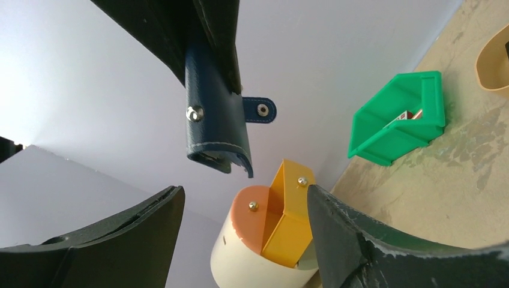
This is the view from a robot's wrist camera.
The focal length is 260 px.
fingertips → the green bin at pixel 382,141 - 39 centimeters
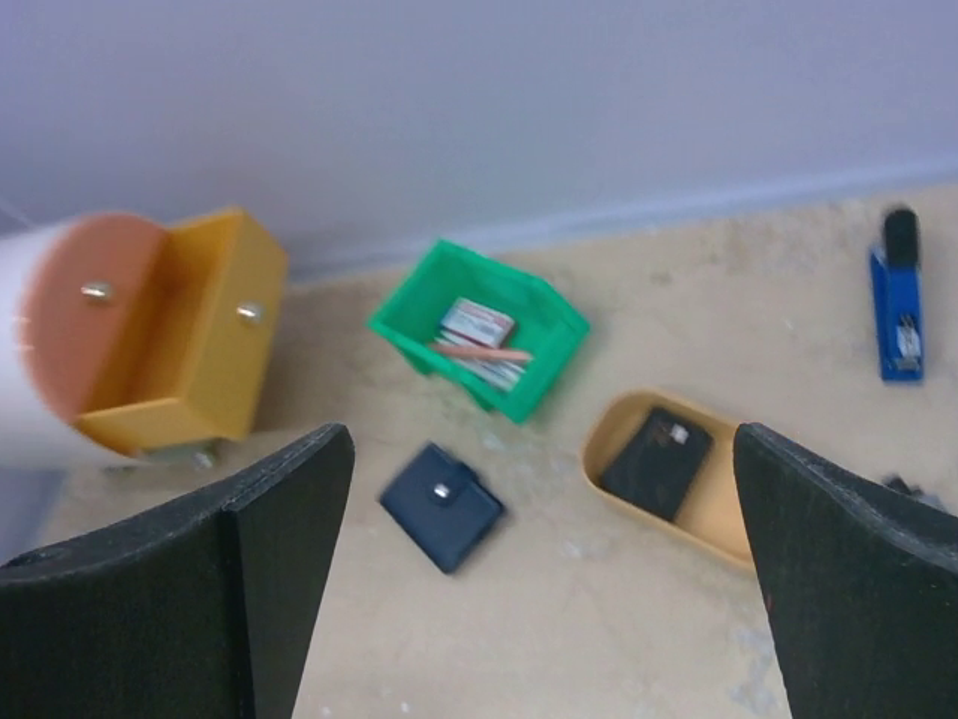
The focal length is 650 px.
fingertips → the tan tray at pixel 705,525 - 41 centimeters
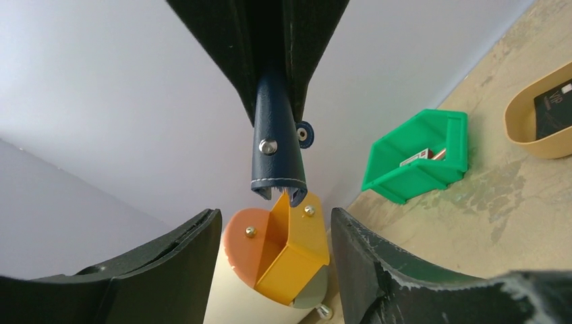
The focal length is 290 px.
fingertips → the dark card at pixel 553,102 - 39 centimeters
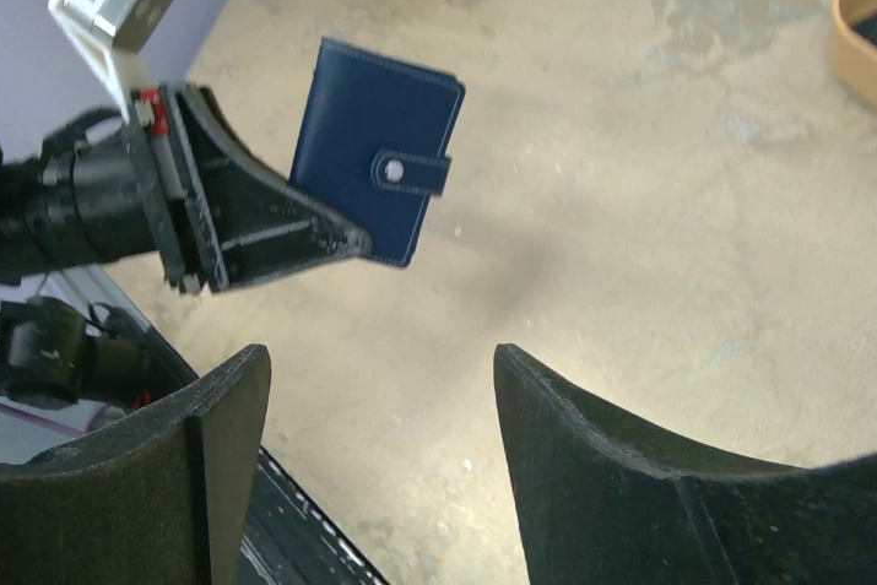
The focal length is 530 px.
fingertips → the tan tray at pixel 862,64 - 29 centimeters
